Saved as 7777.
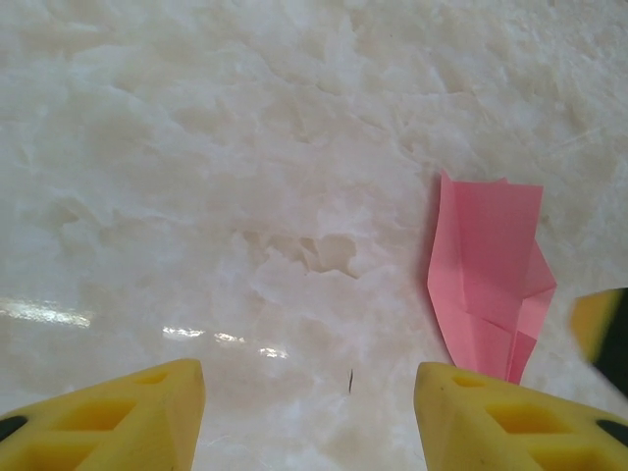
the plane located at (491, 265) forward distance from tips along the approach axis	17 cm
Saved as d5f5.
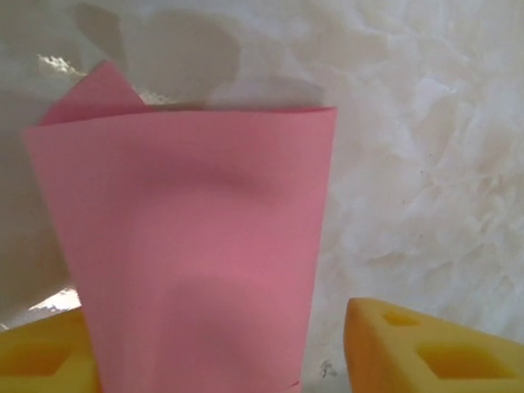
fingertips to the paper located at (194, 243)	2 cm
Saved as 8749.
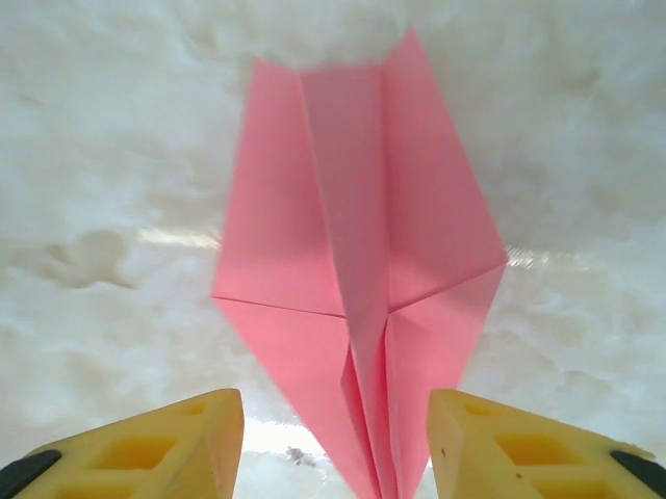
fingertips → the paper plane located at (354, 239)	9 cm
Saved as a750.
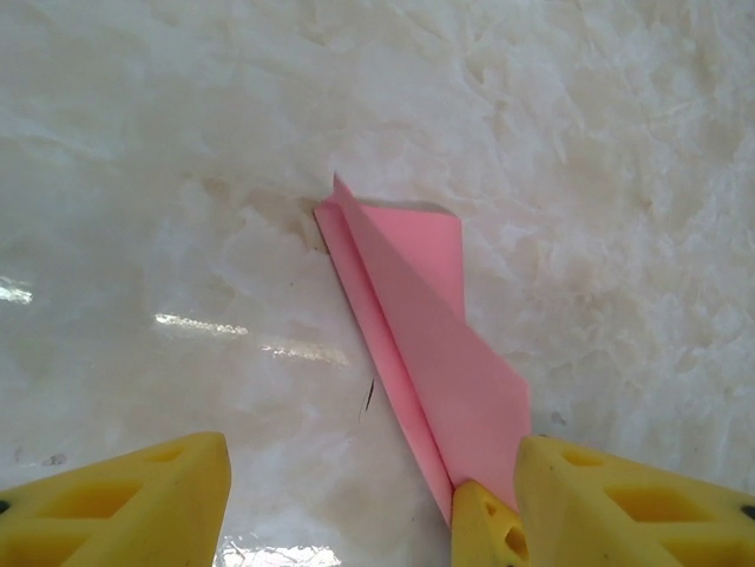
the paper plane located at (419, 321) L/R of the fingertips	right
